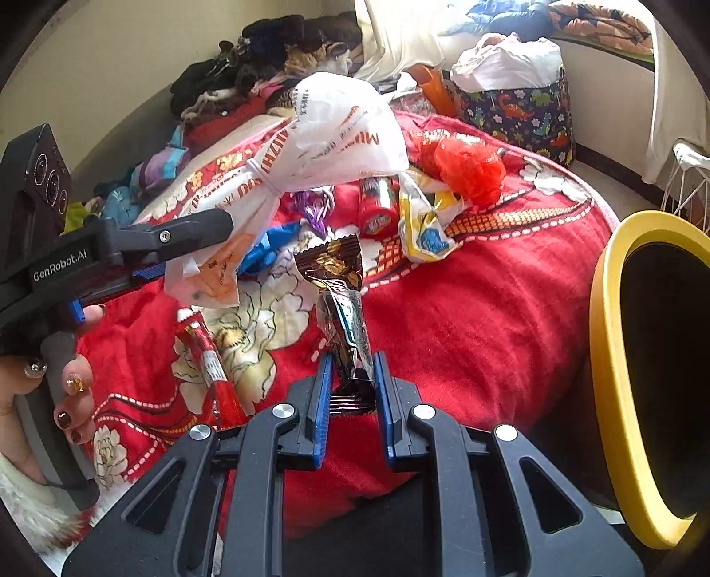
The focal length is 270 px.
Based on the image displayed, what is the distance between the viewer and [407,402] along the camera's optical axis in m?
0.085

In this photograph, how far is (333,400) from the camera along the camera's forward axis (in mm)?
105

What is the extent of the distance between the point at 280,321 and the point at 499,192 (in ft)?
0.659

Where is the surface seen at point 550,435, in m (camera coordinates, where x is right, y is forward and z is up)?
(0.142, 0.137, -0.103)

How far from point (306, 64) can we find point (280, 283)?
1665 mm

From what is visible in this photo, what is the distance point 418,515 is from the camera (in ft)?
0.362

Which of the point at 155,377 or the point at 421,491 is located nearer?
the point at 421,491

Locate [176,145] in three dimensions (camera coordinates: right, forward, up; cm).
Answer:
(-96.1, 109.5, 79.8)

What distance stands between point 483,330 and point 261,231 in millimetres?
145

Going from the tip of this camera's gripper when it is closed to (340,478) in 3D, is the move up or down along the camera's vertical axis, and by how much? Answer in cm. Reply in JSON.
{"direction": "down", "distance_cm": 6.6}

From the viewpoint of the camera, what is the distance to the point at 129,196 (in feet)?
3.066

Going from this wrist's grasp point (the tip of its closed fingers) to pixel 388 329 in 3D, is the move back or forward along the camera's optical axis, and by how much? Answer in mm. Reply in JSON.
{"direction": "forward", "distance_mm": 34}

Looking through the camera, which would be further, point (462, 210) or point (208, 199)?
point (462, 210)

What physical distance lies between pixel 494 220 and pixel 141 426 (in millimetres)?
362

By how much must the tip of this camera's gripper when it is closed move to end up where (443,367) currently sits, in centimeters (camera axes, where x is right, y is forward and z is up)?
(5.1, 1.7, -0.7)

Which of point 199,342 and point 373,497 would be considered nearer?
point 373,497

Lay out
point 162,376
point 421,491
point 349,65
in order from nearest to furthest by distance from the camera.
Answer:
point 421,491, point 162,376, point 349,65

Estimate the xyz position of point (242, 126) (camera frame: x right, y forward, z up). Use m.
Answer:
(-0.602, 1.193, 0.895)

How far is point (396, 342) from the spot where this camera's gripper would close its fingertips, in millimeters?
38

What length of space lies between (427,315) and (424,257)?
1.45 inches

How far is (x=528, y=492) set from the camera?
4.2cm

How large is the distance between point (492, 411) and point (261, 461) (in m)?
0.131

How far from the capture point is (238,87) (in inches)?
46.69

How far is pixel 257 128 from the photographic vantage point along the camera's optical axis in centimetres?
93.4

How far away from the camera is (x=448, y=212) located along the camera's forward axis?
194mm

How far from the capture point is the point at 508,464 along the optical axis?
52 mm

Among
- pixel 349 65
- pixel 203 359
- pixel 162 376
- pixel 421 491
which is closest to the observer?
pixel 421 491
